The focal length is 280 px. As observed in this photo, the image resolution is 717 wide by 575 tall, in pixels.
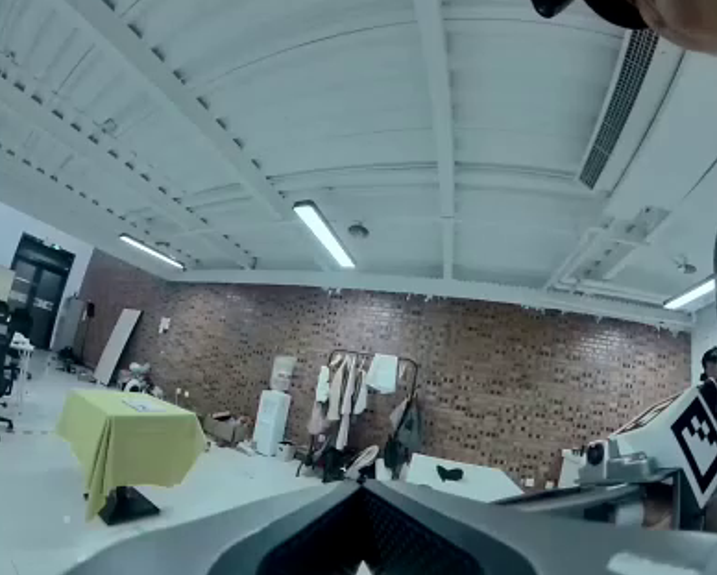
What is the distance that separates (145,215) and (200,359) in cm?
249.7

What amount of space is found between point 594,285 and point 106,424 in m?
4.276

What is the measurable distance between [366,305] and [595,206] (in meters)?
2.805

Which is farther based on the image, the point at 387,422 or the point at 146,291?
the point at 146,291

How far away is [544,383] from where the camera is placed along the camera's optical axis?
279.0 centimetres

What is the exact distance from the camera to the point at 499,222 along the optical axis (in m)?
2.607

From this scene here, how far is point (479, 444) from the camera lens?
272.0 cm

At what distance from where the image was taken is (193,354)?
438.8 cm

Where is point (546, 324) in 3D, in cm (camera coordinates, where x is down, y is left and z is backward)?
(37.0, -229.3, -305.0)

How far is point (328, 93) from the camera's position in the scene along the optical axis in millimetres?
1781

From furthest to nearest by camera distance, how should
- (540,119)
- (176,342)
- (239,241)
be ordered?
(176,342) > (239,241) > (540,119)

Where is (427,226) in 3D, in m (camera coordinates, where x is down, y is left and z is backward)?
(-0.670, -0.741, -3.026)

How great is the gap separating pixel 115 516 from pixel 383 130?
3.131 m

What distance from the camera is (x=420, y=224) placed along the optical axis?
3031 mm

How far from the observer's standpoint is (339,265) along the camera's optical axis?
13.725ft

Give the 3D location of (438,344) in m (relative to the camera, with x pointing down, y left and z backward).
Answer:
(0.685, -0.996, -3.318)

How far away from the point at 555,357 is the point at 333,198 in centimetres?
309.0

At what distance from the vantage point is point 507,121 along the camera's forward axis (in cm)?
165.4

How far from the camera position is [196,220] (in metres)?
3.598

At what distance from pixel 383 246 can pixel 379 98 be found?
2008mm

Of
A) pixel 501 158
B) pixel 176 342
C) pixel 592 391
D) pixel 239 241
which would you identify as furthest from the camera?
pixel 176 342

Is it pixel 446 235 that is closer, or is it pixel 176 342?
pixel 446 235

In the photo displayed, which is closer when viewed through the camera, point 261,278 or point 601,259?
point 601,259
